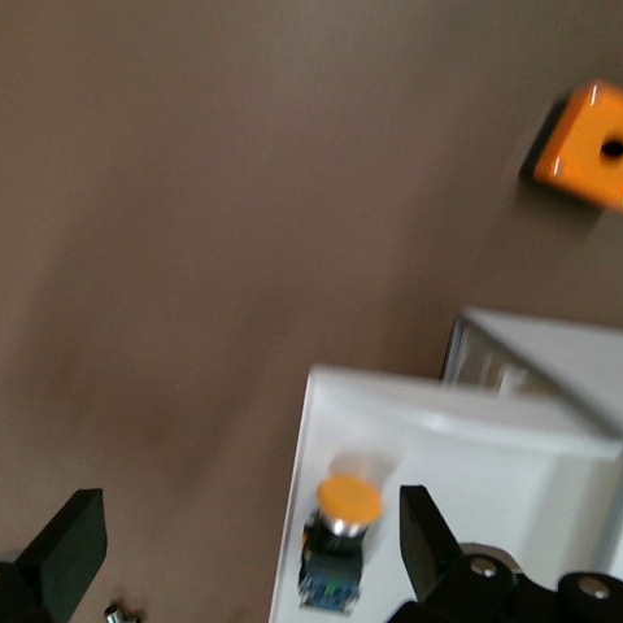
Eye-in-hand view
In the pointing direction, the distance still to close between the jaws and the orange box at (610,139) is 261 mm.
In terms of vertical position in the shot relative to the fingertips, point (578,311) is further up.
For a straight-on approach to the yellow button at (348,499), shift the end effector 48 mm to the right and 62 mm down.
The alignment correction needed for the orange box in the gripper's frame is 278 mm to the right and 172 mm up.
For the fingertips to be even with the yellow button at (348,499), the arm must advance 120 mm.
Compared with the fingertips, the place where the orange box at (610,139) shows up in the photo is higher.
